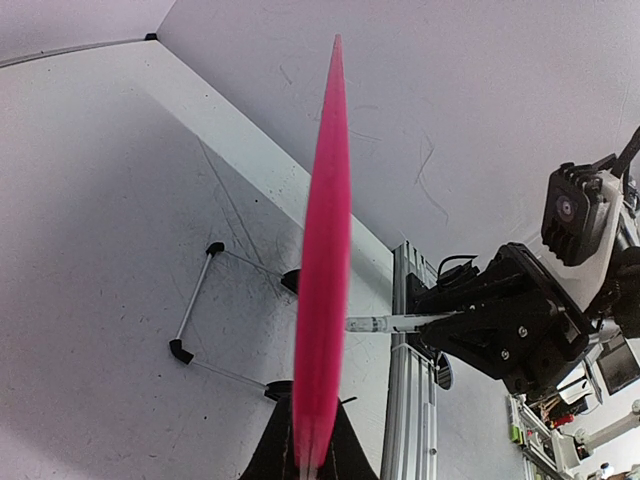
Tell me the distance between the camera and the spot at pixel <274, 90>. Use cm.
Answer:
The z-distance from the camera to the spot at pixel <274, 90> is 66 centimetres.
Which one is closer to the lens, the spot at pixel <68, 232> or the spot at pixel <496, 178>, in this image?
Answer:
In the depth comparison of the spot at pixel <68, 232> and the spot at pixel <496, 178>, the closer one is the spot at pixel <68, 232>.
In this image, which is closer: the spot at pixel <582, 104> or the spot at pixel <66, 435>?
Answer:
Between the spot at pixel <582, 104> and the spot at pixel <66, 435>, the one that comes first in depth is the spot at pixel <66, 435>.
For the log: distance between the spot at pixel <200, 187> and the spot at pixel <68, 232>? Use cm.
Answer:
The spot at pixel <200, 187> and the spot at pixel <68, 232> sit about 20 centimetres from each other.
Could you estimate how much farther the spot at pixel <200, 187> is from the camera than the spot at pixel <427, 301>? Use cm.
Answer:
Taking the spot at pixel <427, 301> as the reference, the spot at pixel <200, 187> is farther away by 25 centimetres.
